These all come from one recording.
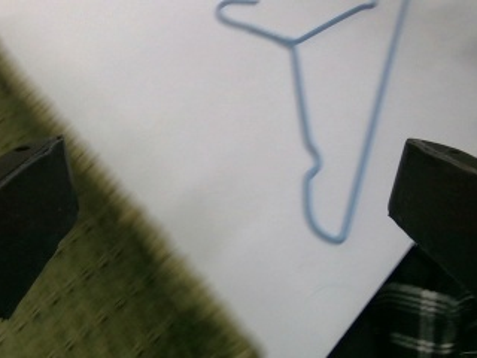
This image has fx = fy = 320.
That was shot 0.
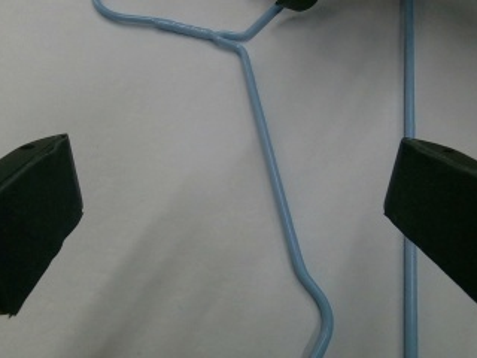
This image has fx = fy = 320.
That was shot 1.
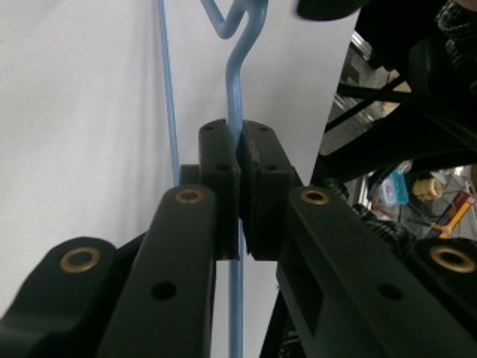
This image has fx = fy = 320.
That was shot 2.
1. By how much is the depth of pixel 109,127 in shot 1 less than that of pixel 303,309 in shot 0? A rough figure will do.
0.05 m.
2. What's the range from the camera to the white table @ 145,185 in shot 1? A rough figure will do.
Approx. 0.15 m.
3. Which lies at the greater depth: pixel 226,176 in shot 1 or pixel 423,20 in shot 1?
Pixel 423,20 in shot 1.
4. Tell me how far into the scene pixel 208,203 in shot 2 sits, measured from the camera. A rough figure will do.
Approx. 0.08 m.
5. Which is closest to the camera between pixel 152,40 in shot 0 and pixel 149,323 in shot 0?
Pixel 149,323 in shot 0.
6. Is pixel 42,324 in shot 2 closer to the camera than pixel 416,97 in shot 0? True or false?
True.
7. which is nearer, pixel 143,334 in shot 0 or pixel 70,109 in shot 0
Pixel 143,334 in shot 0.
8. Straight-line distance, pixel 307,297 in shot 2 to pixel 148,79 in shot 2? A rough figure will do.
Approx. 0.19 m.
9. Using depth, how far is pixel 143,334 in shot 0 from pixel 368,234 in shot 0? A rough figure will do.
Approx. 0.17 m.
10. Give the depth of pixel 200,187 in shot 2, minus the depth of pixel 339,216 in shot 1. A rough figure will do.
-0.07 m.
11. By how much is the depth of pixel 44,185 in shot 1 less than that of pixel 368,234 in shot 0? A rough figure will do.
0.18 m.
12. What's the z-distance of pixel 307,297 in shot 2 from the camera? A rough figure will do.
Approx. 0.07 m.
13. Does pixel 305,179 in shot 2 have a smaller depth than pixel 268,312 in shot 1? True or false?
False.
